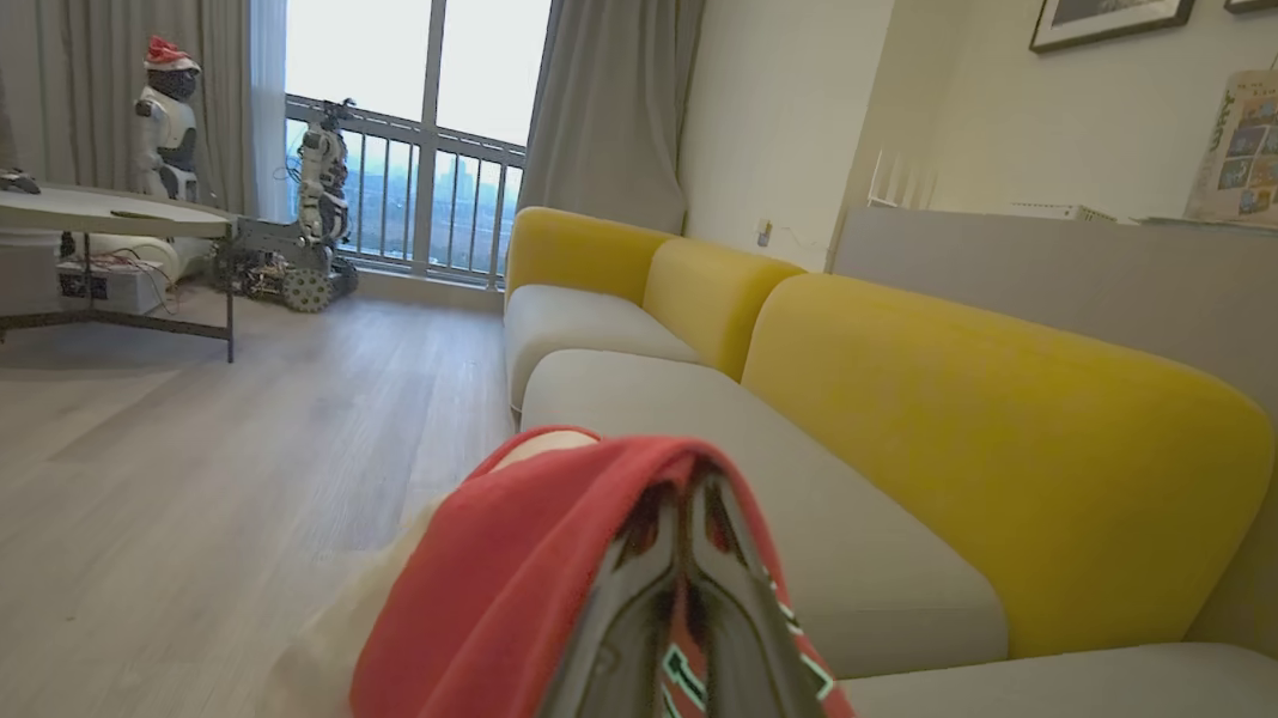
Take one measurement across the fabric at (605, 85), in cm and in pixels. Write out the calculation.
Actual size ≈ 82.2 cm
Endpoints: (541, 75), (687, 98)
Size in the image = sqrt((687 - 541)^2 + (98 - 75)^2) = 148 px
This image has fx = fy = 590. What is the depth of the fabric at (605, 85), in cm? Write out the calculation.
Depth = focal length * actual size / size in the image = 590 * 82.2 / 148 = 327.7 cm
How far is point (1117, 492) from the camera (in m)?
0.719
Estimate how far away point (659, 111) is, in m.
3.342
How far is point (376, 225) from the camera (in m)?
3.387
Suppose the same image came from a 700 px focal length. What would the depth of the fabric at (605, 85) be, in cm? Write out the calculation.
Depth = focal length * actual size / size in the image = 700 * 82.2 / 148 = 388.8 cm
